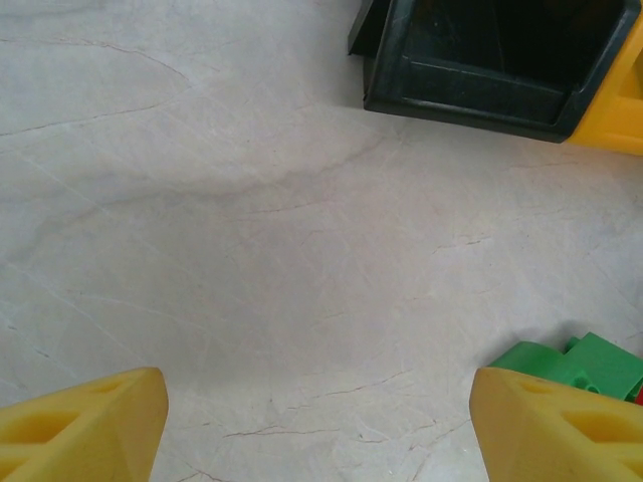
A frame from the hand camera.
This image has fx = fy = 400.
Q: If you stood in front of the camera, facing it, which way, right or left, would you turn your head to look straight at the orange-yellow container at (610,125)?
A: Left
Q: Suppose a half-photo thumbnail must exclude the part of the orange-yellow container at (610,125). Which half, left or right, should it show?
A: Left
